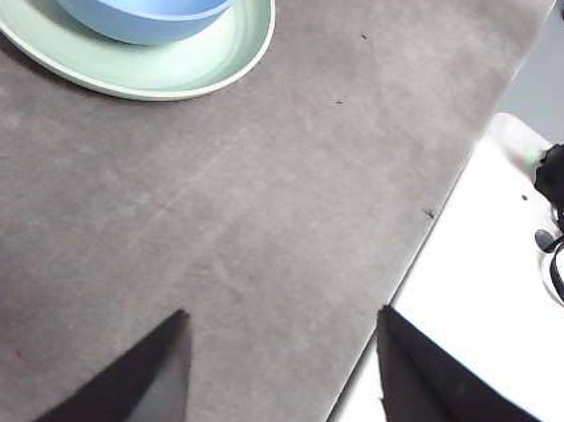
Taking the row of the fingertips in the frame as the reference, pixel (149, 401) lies below it.
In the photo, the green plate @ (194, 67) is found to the left of the gripper.
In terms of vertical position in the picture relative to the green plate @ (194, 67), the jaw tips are further down.
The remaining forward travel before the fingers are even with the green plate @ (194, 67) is 30.1cm.
